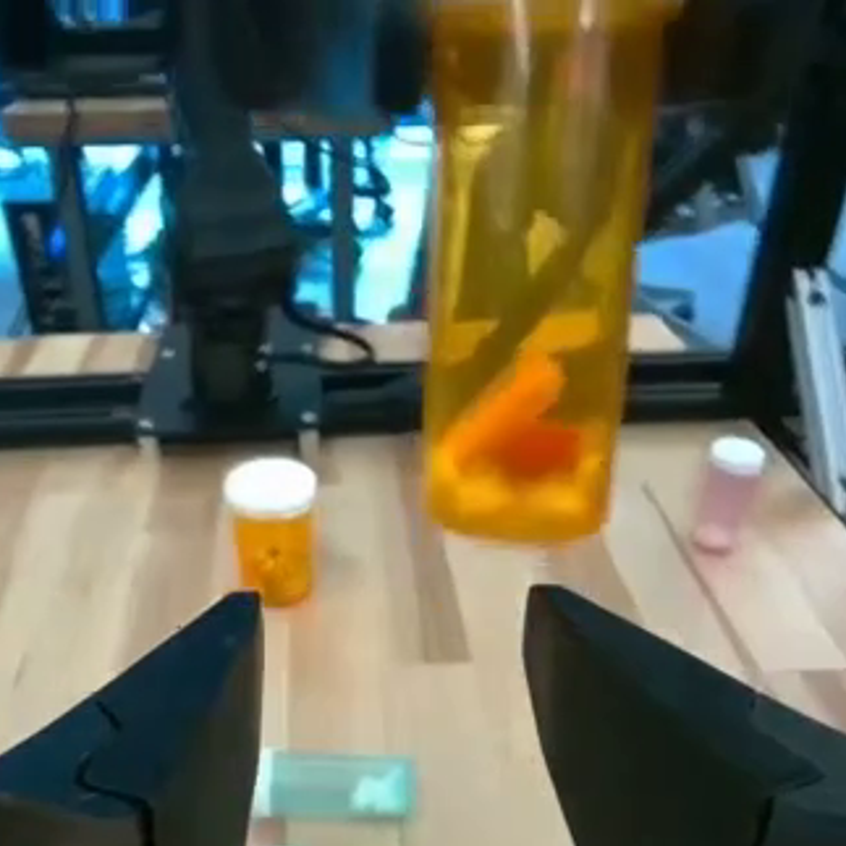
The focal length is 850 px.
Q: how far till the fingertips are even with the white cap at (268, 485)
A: 30.1 centimetres
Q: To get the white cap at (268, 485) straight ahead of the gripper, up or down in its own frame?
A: down
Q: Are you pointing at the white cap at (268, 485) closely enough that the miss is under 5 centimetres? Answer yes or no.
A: no
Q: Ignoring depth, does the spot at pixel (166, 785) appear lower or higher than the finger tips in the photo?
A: lower
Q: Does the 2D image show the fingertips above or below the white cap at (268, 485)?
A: below
